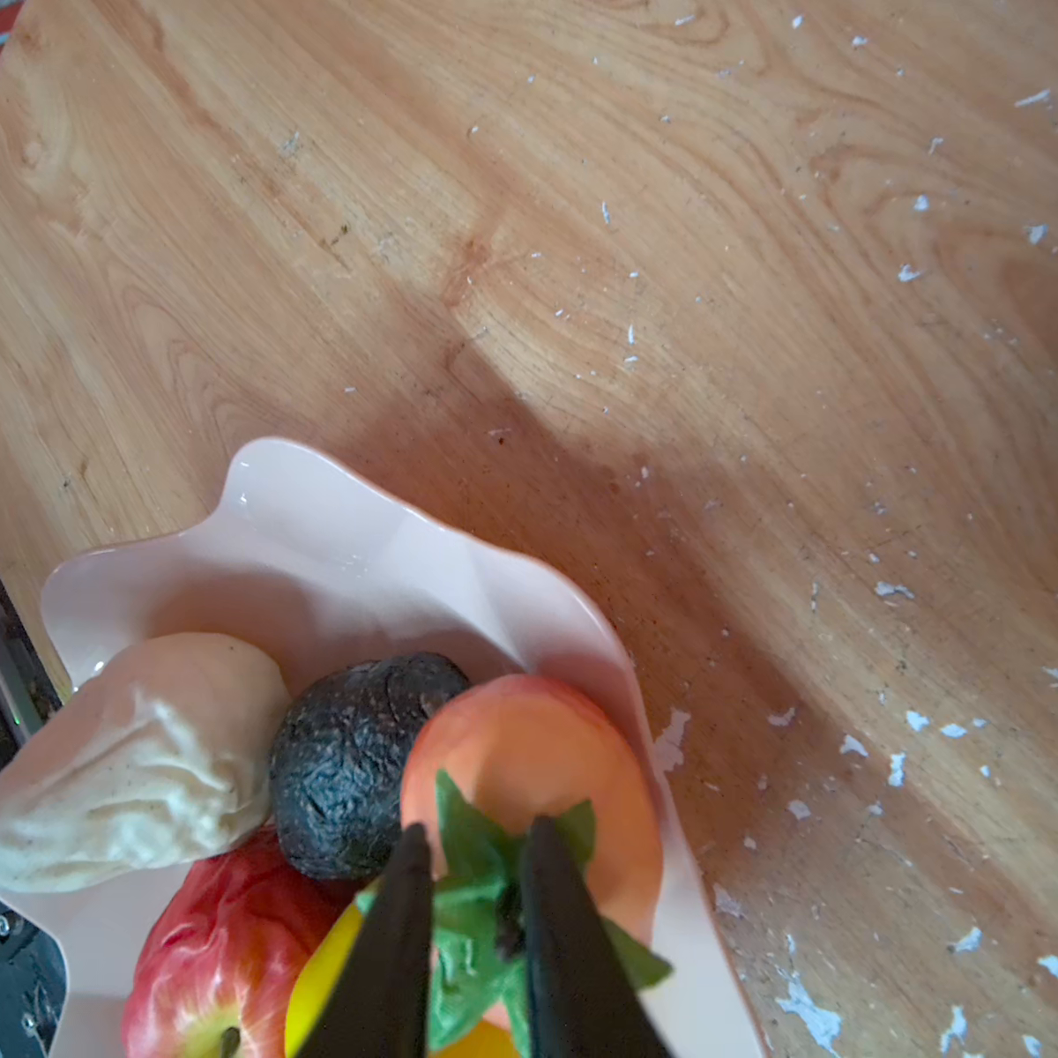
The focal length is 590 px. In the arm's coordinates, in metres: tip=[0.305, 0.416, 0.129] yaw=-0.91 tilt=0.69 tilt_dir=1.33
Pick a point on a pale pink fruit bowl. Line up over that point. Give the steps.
Pale pink fruit bowl: pixel (314, 567)
Spot straight below the gripper: (472, 849)
Gap right in the picture ~ -0.095 m
Gap up in the picture ~ 0.039 m
Picture right, in the arm's axes = (cos(yaw), sin(yaw)) = (cos(-0.91), sin(-0.91)) = (0.614, -0.790)
Picture up, in the arm's axes = (-sin(yaw), cos(yaw)) = (0.790, 0.614)
Move = gap right * picture right + gap up * picture up = -0.095 * (0.614, -0.790) + 0.039 * (0.790, 0.614) = (-0.028, 0.099) m
New position = tip + move = (0.305, 0.416) + (-0.028, 0.099) = (0.277, 0.515) m
Distance to move = sqrt((-0.028)**2 + 0.099**2) = 0.103 m
Lined up before moving (within 0.02 m)? 0.103 >= 0.02, so no
